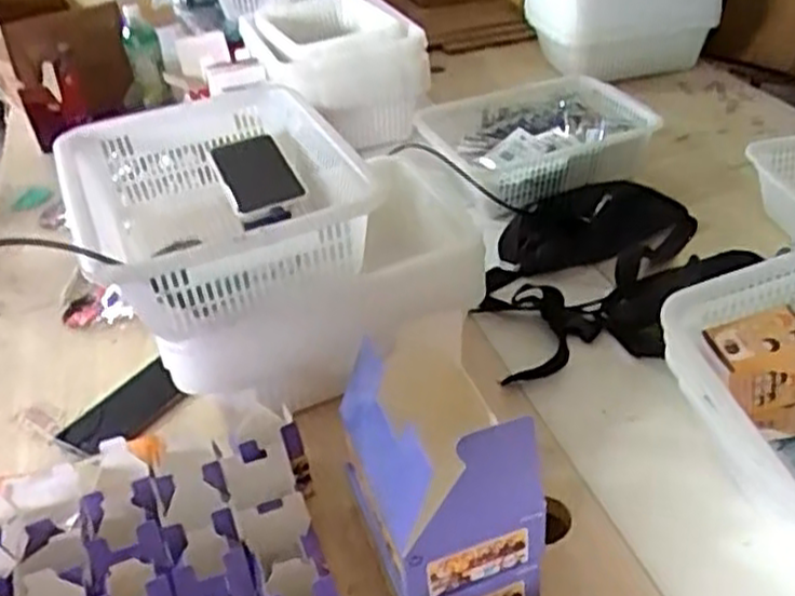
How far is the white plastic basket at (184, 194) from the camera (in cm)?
85.4
